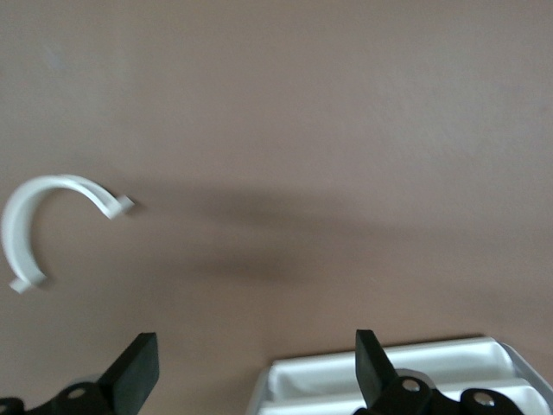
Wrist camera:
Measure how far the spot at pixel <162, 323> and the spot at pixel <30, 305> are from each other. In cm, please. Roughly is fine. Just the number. 19
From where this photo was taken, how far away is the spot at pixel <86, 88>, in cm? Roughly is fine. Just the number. 39
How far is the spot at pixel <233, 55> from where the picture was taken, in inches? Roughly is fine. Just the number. 14
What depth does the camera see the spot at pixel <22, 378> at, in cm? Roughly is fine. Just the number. 48
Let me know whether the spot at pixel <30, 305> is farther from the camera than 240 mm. yes
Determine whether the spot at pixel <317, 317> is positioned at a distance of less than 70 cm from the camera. yes
